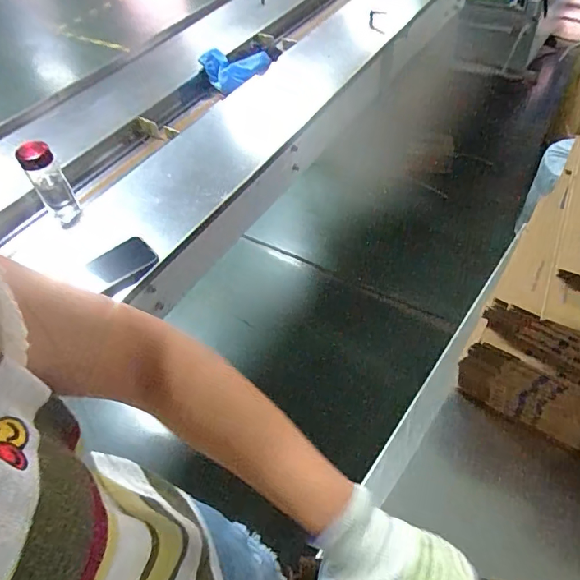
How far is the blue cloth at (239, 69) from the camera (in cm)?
118.7
